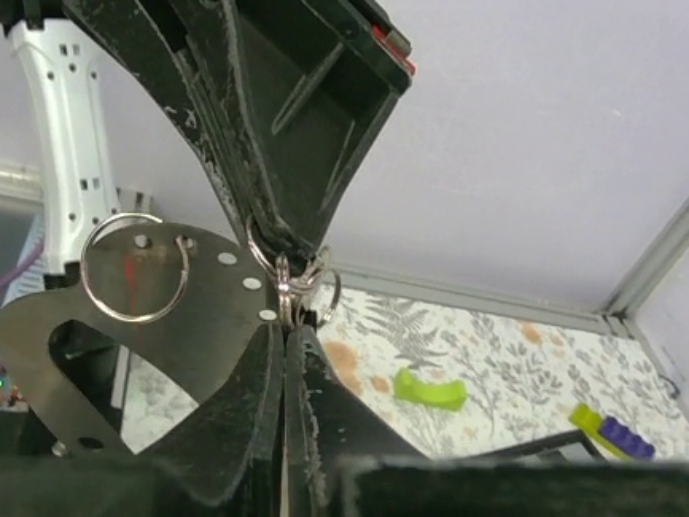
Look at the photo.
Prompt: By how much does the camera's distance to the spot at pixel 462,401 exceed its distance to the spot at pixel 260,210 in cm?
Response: 60.5

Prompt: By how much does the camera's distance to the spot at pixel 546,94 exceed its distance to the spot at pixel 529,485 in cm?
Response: 81.2

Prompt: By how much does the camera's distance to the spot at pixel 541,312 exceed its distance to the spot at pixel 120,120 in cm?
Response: 22.8

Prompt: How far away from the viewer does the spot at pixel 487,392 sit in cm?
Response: 81.5

